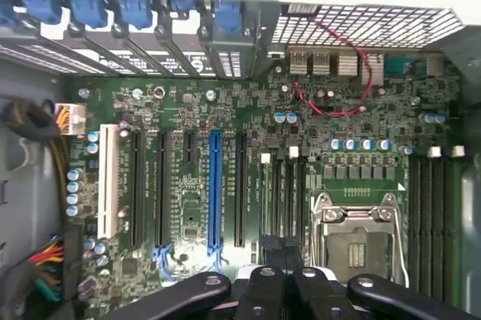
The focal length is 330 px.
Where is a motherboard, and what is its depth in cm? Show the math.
Location: (191, 168)
Edge pixels: (69, 194), (457, 178)
Span in the image = √((457 - 69)² + (194 - 178)²) = 388 px
Real span ≈ 31.6 cm
Distance from the camera = focal length × real span / span in the image = 330 × 31.6 / 388 = 26.9 cm
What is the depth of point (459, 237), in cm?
27.4
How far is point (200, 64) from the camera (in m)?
0.215
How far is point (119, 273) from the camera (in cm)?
25.6
